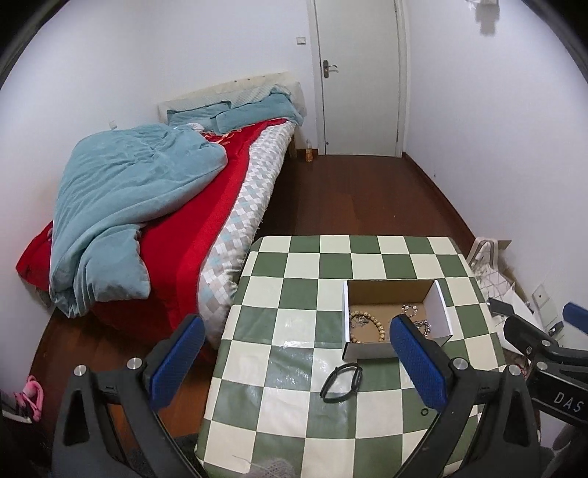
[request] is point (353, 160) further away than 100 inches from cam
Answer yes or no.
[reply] no
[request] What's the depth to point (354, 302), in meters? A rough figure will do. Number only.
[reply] 0.42
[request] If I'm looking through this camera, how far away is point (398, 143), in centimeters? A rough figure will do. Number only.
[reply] 206
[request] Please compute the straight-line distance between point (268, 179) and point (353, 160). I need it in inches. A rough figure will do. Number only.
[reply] 60
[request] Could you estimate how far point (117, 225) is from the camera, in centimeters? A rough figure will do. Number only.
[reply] 46
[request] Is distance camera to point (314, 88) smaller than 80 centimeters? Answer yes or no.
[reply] no
